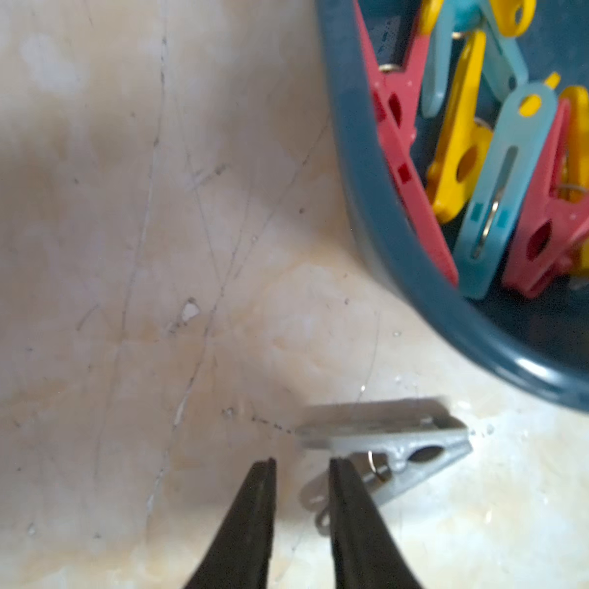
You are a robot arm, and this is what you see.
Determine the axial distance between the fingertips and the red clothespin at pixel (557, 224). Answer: Something like 0.033 m.
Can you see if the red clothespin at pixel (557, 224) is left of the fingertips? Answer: nope
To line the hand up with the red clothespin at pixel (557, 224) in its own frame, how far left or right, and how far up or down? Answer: Move 0.076 m to the right and 0.061 m up.
